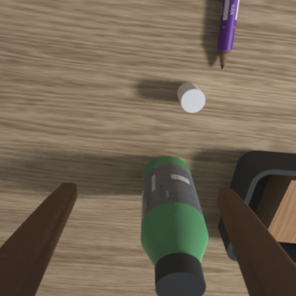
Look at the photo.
Comparing how far the cap located at (190, 98) and the bottle located at (173, 230) are from the camera, the farther is the cap.
Checking the surface at (46, 143) against the marker located at (227, 24), the farther from the camera turns out to be the surface at (46, 143).
The front-to-back separation from the surface at (167, 74) back to the surface at (184, 160) is 3.8 centimeters.
The depth of the surface at (159, 37) is 18.6 centimeters.
Between the surface at (114, 78) and the surface at (121, 272), the lens is nearest to the surface at (114, 78).
The scene depth at the surface at (243, 34) is 18.6 centimeters.
